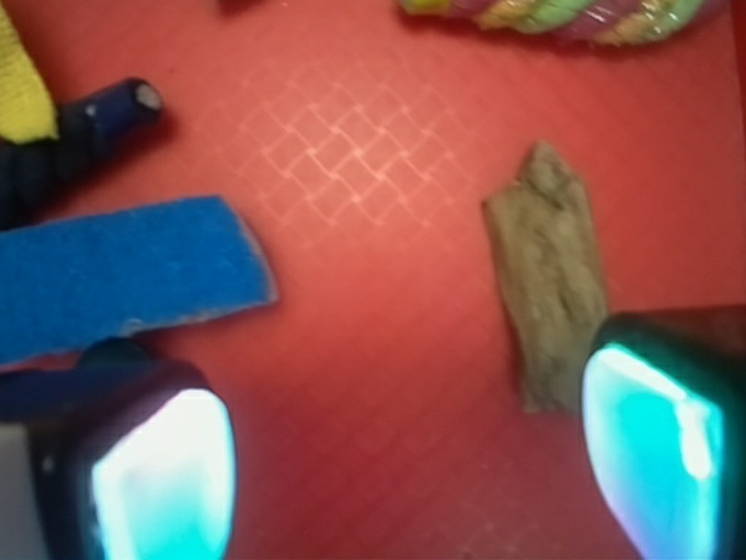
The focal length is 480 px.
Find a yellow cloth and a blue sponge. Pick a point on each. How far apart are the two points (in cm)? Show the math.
Yellow cloth: pixel (9, 99), depth ≈ 10.2 cm
Blue sponge: pixel (63, 286), depth ≈ 10.0 cm
Gap across the image ≈ 4.6 cm
Depth gap = 10.2 - 10.0 = 0.2 cm
Distance = √(gap across the image² + depth gap²) = √(4.6² + 0.2²) = 4.6 cm
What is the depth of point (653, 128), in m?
0.128
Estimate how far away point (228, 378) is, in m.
0.115
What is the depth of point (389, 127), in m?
0.123
